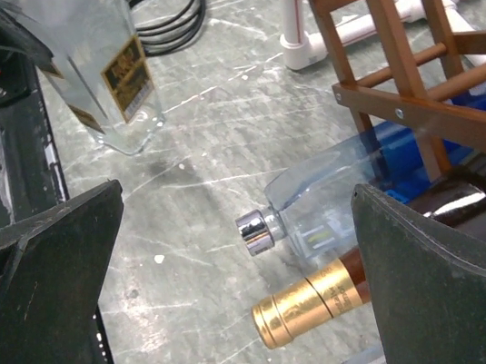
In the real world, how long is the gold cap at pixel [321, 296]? 61 millimetres
